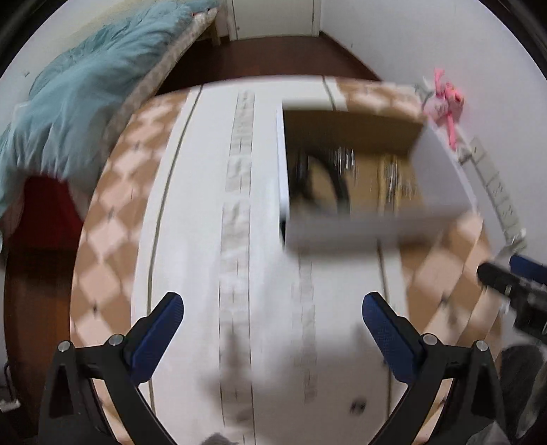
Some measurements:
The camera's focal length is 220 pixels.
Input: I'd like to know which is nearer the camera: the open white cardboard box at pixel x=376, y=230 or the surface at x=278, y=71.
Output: I'd say the open white cardboard box at pixel x=376, y=230.
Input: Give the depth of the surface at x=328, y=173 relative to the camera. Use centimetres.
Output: Estimated at 22.1 centimetres.
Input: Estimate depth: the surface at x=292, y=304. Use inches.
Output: Around 7.0 inches.
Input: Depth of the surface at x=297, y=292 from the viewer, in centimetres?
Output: I'd estimate 18.1 centimetres.
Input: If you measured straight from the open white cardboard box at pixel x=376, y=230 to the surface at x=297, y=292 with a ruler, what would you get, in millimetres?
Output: Roughly 86 millimetres.
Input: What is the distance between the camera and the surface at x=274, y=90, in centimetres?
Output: 32.0 centimetres, roughly.
